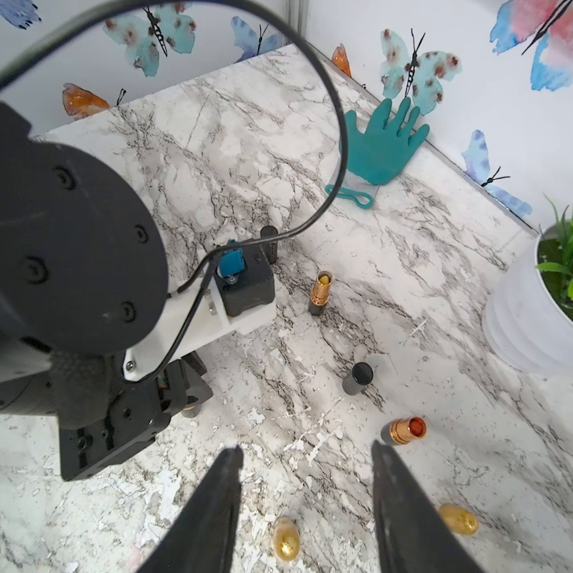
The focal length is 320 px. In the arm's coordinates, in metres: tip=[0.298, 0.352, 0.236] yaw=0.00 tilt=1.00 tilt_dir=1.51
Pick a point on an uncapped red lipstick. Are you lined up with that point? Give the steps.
Uncapped red lipstick: pixel (404, 430)
Spot straight below the gripper: (274, 482)
Error right in the picture ≈ 0.103 m
Error up in the picture ≈ 0.035 m
Picture right, in the arm's axes = (cos(yaw), sin(yaw)) = (cos(0.00), sin(0.00)) = (1.000, 0.000)
Picture up, in the arm's axes = (-sin(yaw), cos(yaw)) = (0.000, 1.000)
Move = error right × picture right + error up × picture up = 0.103 × (1.000, 0.000) + 0.035 × (0.000, 1.000) = (0.103, 0.035) m
New position = tip + move = (0.298, 0.352) + (0.103, 0.035) = (0.401, 0.387) m
Length of the move = √(0.103² + 0.035²) = 0.109 m
Lined up (within 0.02 m)? 0.109 ≥ 0.02, so no
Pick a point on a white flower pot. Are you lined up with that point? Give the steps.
White flower pot: pixel (543, 323)
Spot straight below the gripper: (274, 482)
Error right in the picture ≈ 0.220 m
Error up in the picture ≈ 0.111 m
Picture right, in the arm's axes = (cos(yaw), sin(yaw)) = (cos(0.00), sin(0.00)) = (1.000, 0.000)
Picture up, in the arm's axes = (-sin(yaw), cos(yaw)) = (0.000, 1.000)
Move = error right × picture right + error up × picture up = 0.220 × (1.000, 0.000) + 0.111 × (0.000, 1.000) = (0.220, 0.111) m
New position = tip + move = (0.298, 0.352) + (0.220, 0.111) = (0.518, 0.463) m
Length of the move = √(0.220² + 0.111²) = 0.246 m
Lined up (within 0.02 m)? 0.246 ≥ 0.02, so no
